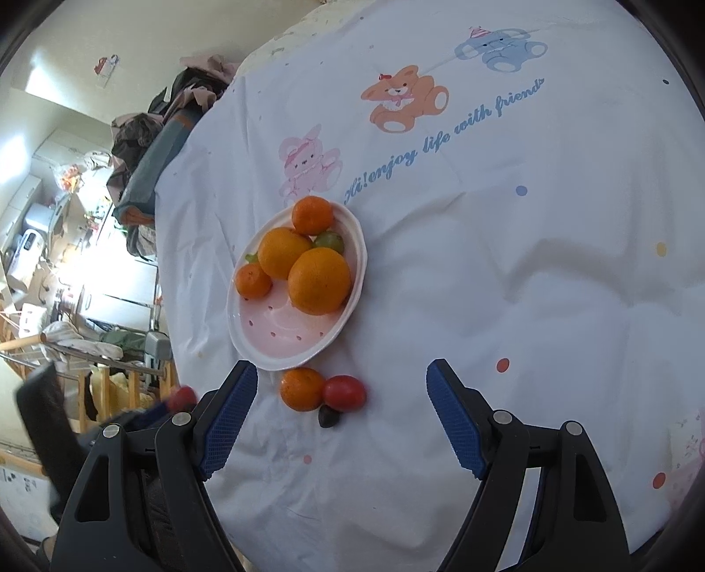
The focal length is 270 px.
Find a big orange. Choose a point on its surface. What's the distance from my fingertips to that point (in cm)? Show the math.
Where the fingertips would meet: at (344, 367), depth ≈ 12.9 cm
Big orange: at (319, 284), depth ≈ 22.9 cm
Ahead = object depth − fingertip depth = 22.9 − 12.9 = 10.0 cm
Right of the fingertips ≈ -2.0 cm
Down from the fingertips ≈ -4.3 cm
Straight-line distance = √(ahead² + right² + down²) = √(10.0² + (-2.0)² + (-4.3)²) = 11.1 cm
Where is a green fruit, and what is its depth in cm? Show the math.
Pixel: (329, 239)
Edge pixels: (316, 237), (343, 244)
Span in pixels = √((343 − 316)² + (244 − 237)²) = 28 px
Real span ≈ 2.9 cm
Distance = focal length × real span / span in pixels = 270 × 2.9 / 28 = 28.0 cm
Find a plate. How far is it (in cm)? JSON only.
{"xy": [270, 332], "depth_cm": 30.4}
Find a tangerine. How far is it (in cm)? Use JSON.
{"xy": [302, 384], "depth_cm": 22.7}
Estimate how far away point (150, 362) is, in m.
1.80
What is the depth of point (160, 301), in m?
2.15
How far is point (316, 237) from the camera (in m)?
0.28
